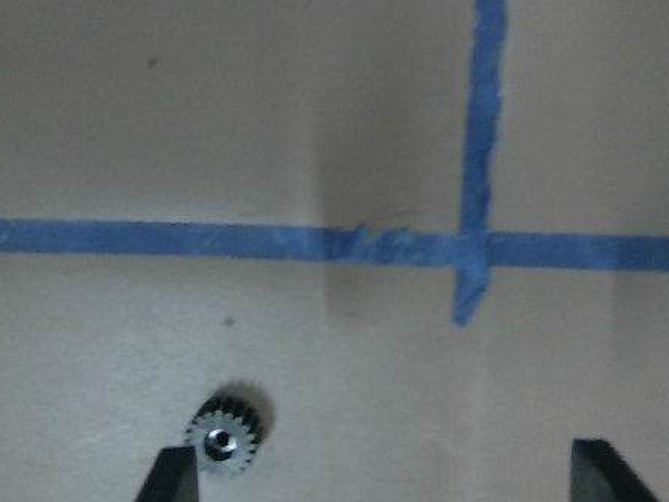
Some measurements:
In the gripper's forward direction, the gap from the tips to the bearing gear @ [222, 435] measures 5.2cm.
The bearing gear @ [222, 435] is positioned to the gripper's left.
